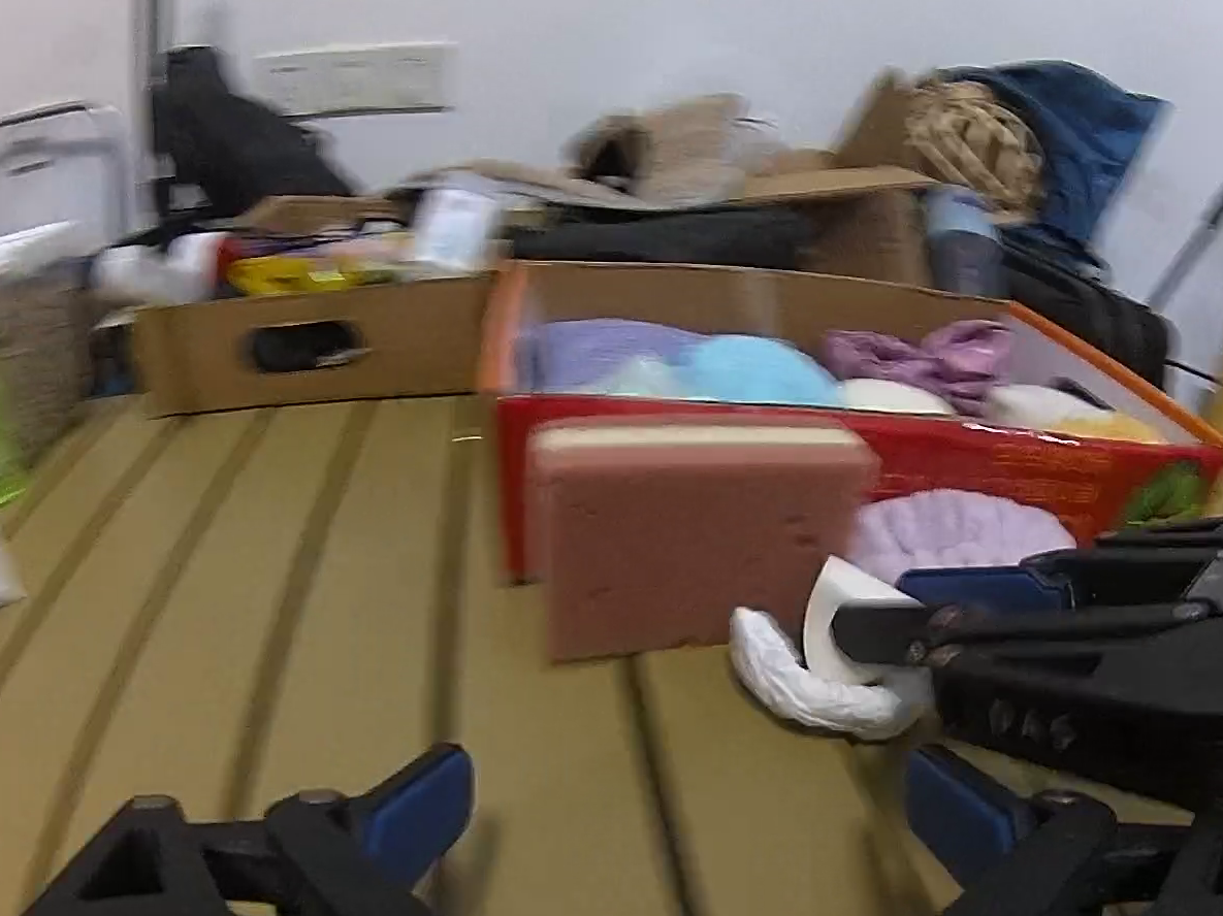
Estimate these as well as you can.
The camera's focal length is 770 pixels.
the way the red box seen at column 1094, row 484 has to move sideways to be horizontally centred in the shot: left.
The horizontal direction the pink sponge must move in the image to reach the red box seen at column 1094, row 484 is right.
